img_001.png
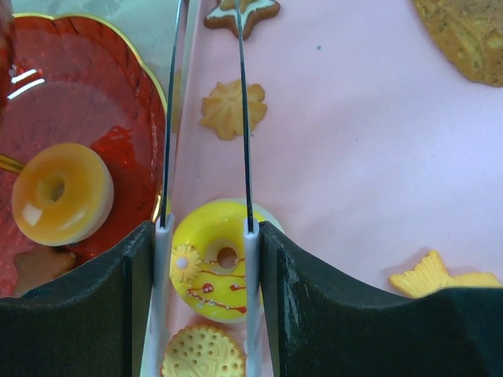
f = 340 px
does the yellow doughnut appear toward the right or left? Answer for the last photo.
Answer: Left.
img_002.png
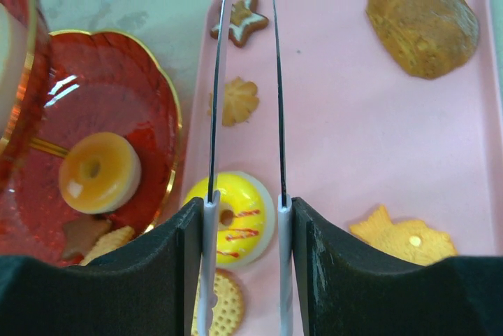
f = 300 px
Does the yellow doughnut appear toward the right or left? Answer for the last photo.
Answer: Left.
